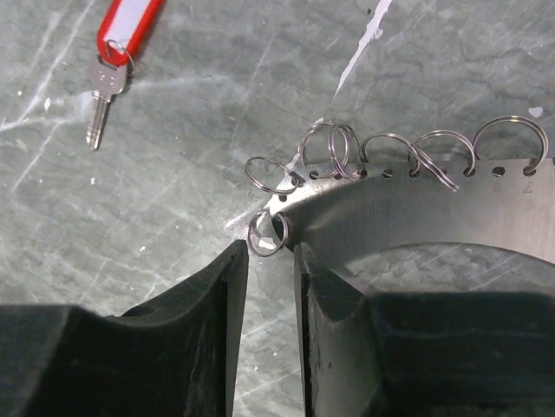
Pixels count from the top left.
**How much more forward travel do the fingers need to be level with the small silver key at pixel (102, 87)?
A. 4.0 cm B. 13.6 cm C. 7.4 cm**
C. 7.4 cm

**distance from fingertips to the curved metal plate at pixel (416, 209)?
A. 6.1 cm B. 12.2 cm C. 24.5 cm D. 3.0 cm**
A. 6.1 cm

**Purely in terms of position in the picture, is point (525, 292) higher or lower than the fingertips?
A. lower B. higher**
A. lower

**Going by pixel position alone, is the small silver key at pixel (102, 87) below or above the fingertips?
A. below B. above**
B. above

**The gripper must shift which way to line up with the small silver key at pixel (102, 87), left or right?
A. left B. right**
A. left

